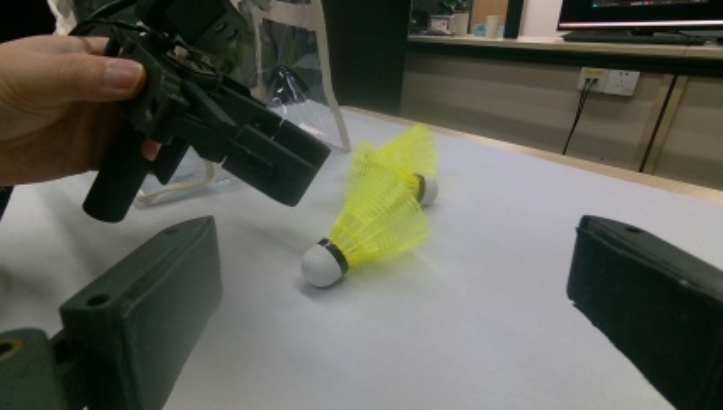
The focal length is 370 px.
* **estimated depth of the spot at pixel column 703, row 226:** 30.3 cm
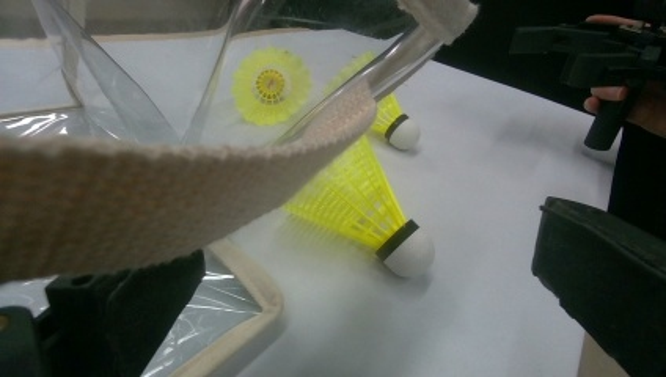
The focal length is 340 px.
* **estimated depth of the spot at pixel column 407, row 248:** 16.8 cm
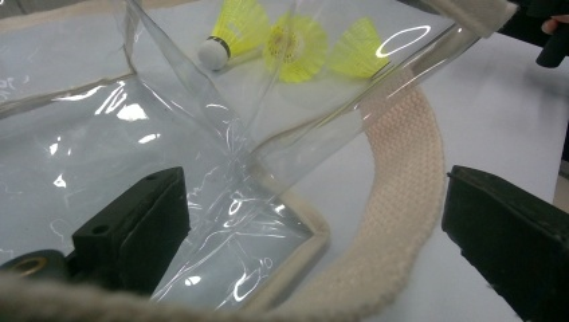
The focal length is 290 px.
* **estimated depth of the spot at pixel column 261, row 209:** 18.1 cm
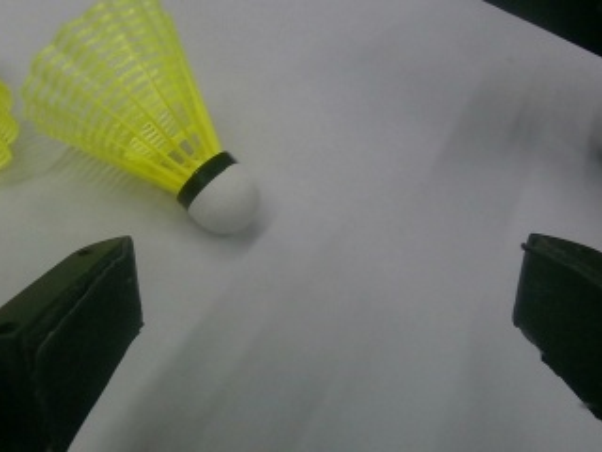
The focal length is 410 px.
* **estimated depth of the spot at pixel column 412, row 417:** 13.1 cm
